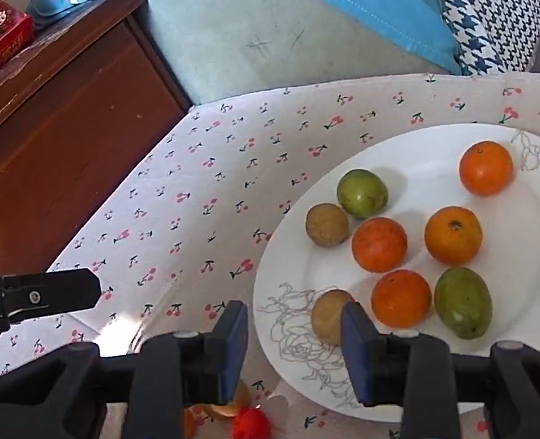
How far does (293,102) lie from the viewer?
461 millimetres

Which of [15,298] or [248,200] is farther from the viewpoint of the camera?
[248,200]

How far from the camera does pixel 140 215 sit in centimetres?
44.3

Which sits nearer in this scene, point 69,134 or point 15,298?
point 15,298

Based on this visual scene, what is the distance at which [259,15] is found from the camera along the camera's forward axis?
0.42 m

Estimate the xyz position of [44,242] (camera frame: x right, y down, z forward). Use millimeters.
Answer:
(-234, 26, 458)

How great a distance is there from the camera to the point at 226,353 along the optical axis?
105 millimetres

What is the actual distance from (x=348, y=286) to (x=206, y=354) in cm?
18.1

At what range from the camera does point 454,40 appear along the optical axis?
378mm

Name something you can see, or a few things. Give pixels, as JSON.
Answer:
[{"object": "brown fruit", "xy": [331, 315]}]

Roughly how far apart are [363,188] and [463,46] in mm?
229

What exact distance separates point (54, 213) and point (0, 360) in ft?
0.53

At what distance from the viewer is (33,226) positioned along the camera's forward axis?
0.45m

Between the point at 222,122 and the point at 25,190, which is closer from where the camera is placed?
the point at 25,190

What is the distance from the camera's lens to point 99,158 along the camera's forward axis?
19.62 inches

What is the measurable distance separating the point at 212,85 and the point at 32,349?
0.35 metres

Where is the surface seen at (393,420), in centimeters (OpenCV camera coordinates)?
(5.2, 8.7, 19.0)

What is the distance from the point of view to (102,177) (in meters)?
0.50
